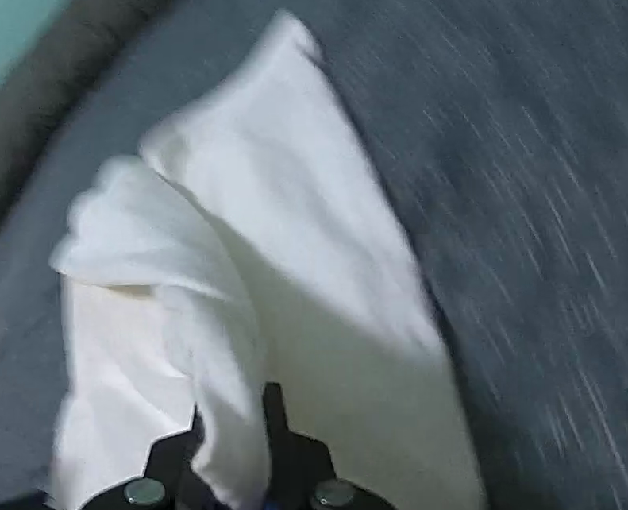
**Question:** Let me know whether point <52, 301> is farther from the camera than 30 cm.
[a] No
[b] Yes
**Answer:** [b]

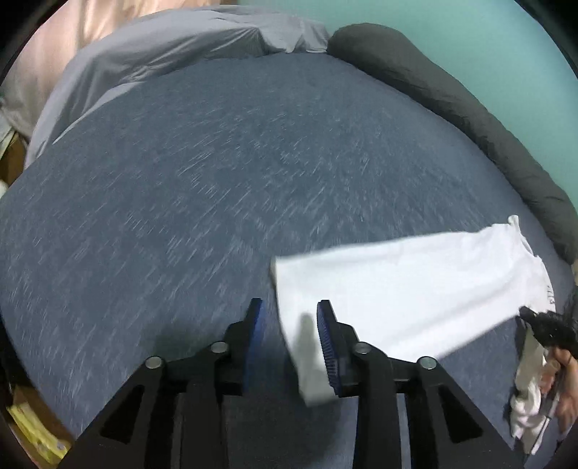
**Question:** Let me know whether point <218, 206> is farther from the camera than 30 cm.
[a] Yes
[b] No
**Answer:** [b]

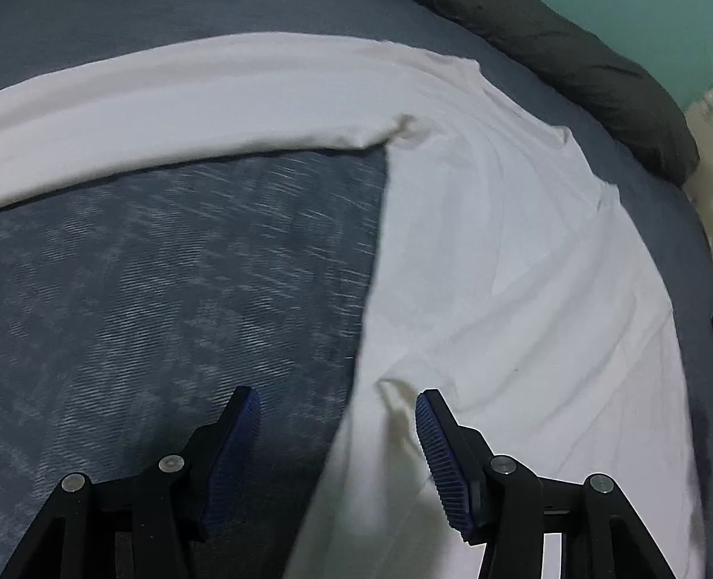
**Question:** Let me know whether point <359, 37> is farther from the camera than 16 cm.
[a] No
[b] Yes
**Answer:** [b]

